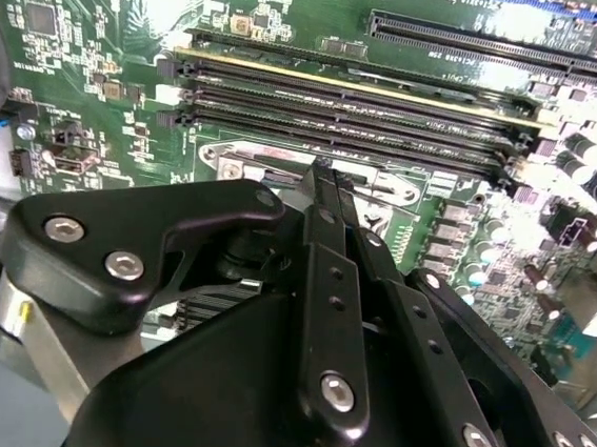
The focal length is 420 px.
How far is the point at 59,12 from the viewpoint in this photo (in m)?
0.165

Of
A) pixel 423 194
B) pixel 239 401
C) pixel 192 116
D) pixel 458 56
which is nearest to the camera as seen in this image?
pixel 239 401

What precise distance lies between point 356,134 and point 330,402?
137mm

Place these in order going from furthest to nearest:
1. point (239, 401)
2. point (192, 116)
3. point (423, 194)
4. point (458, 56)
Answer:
point (423, 194) > point (192, 116) > point (458, 56) > point (239, 401)

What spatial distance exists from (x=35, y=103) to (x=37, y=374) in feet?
0.507

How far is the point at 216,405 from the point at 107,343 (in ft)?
0.076

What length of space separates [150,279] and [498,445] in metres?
0.063

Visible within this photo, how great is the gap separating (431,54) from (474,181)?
61 mm

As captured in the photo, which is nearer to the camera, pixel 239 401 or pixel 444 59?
pixel 239 401

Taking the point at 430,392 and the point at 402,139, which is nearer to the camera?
the point at 430,392

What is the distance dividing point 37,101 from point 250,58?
110 mm

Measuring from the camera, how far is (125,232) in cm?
7.8

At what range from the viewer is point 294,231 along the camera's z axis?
0.115m

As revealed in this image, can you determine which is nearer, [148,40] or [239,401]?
[239,401]

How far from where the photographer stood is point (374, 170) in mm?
188

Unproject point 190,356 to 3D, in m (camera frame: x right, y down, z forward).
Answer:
(-0.017, 0.021, 0.065)

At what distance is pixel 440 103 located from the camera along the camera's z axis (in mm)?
139

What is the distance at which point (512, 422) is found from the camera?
0.285 ft

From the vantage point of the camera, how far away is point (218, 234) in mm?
101

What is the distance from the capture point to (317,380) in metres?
0.063

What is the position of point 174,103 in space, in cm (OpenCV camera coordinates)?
(-4.9, -4.7, 16.3)

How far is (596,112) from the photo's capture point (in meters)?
0.168

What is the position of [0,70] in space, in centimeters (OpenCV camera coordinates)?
(-12.3, -6.3, 16.7)
